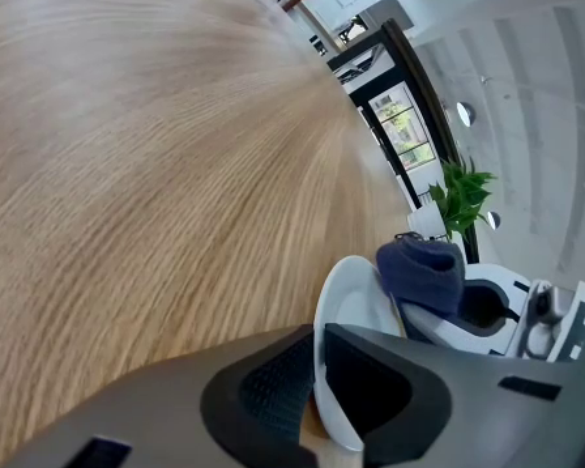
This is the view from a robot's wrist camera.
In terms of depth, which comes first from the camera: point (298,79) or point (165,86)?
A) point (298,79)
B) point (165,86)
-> B
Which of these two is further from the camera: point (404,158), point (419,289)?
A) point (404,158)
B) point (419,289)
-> A
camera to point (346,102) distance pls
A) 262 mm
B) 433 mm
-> B
